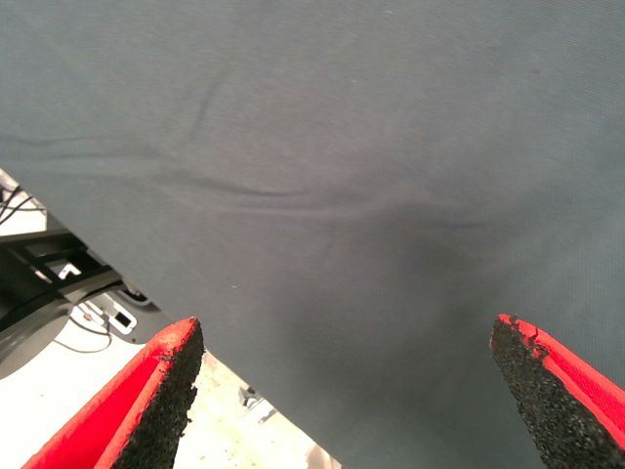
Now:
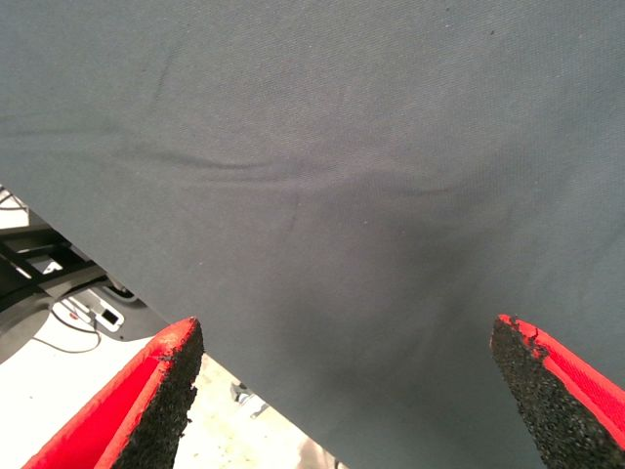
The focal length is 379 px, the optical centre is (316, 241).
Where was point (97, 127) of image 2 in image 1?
[137, 152]
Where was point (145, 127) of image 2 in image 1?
[184, 154]
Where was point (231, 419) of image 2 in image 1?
[239, 423]
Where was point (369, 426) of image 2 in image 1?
[396, 451]
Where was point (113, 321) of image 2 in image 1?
[126, 324]
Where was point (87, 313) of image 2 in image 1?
[100, 315]
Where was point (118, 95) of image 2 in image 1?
[160, 122]
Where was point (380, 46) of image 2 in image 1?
[422, 82]
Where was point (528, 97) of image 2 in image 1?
[570, 134]
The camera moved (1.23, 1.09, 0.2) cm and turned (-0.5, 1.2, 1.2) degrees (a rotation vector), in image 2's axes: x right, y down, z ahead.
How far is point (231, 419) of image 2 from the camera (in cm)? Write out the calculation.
Same point in image 1: (239, 423)
Lens distortion: small
With the camera's turn undone = (239, 423) rotated by (0.5, -1.2, -1.2) degrees = (235, 421)
Shift in x = 235 − 231 = 4 px, too small to triangulate
Estimated depth ≈ 154.7 cm
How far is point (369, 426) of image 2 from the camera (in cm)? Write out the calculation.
Same point in image 1: (396, 451)
Lens distortion: small
With the camera's turn undone = (396, 451) rotated by (0.5, -1.2, -1.2) degrees = (392, 444)
Shift in x = 392 − 369 = 23 px
Pixels from centre = 392 − 316 = 76 px
Depth = (focal length × move right − pixels from centre × move ahead) / shift = (379 × 1.23 − 76 × 0.2) / 23 = (466.17 − 15.2) / 23 = 450.97 / 23 = 19.6 cm
